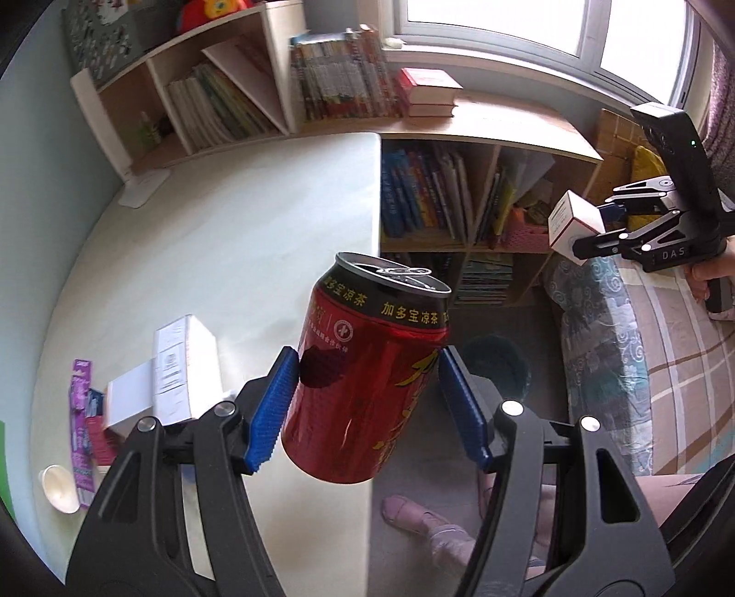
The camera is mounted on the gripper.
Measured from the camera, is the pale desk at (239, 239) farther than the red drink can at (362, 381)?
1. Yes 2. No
1.
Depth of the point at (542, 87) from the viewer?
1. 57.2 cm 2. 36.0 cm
1.
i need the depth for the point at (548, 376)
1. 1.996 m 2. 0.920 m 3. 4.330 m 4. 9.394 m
2.
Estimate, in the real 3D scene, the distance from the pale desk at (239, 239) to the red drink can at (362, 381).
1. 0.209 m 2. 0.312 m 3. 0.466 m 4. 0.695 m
2.
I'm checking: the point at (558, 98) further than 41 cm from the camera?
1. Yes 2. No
1.
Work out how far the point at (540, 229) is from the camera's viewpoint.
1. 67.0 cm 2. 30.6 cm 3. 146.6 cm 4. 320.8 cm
1.
